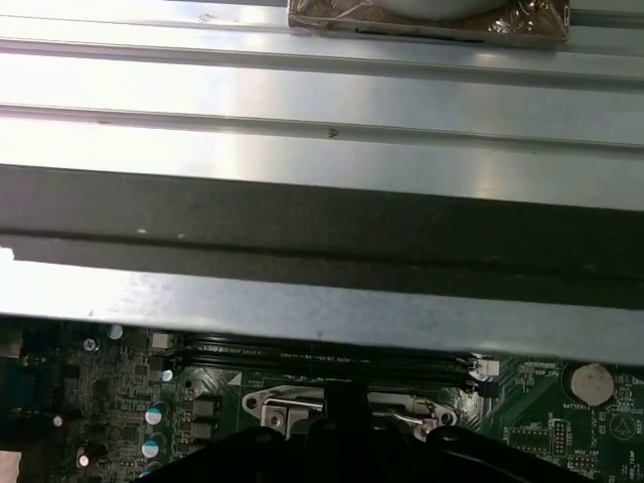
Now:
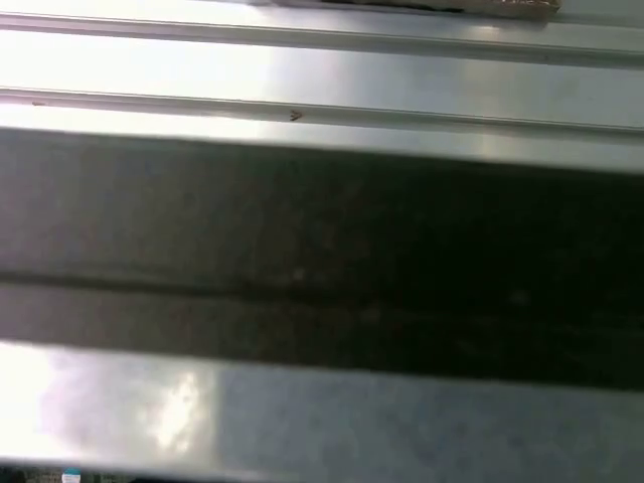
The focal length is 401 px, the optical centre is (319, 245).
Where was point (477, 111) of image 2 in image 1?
[494, 130]
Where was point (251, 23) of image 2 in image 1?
[293, 52]
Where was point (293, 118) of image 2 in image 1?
[331, 135]
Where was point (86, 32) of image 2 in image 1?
[147, 59]
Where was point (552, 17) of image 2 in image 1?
[561, 47]
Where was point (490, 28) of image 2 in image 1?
[506, 57]
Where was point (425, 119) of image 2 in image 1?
[447, 137]
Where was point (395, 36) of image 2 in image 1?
[421, 63]
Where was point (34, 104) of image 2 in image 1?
[100, 122]
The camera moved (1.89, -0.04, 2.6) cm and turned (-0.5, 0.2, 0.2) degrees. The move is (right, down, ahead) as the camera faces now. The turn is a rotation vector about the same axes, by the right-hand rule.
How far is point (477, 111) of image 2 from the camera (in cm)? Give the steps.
Match in image 1: (494, 130)
Lens distortion: small
Without the rotation = (494, 130) rotated by (0.5, -0.2, -0.2) degrees = (492, 126)
Shift in x = 492 - 477 = 15 px
Pixels from centre = 492 - 319 = 173 px
Depth = (focal length · move right - pixels from centre · move ahead) / shift = (401 · 1.89 - 173 · 2.6) / 15 = (757.89 - 449.8) / 15 = 308.09 / 15 = 20.5 cm
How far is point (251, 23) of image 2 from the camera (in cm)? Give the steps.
Match in image 1: (293, 52)
Lens distortion: small
Without the rotation = (293, 52) rotated by (0.5, -0.2, -0.2) degrees = (291, 48)
Shift in x = 291 - 251 = 40 px
Pixels from centre = 291 - 319 = -28 px
Depth = (focal length · move right - pixels from centre · move ahead) / shift = (401 · 1.89 - (-28) · 2.6) / 40 = (757.89 - (-72.8)) / 40 = 830.69 / 40 = 20.8 cm
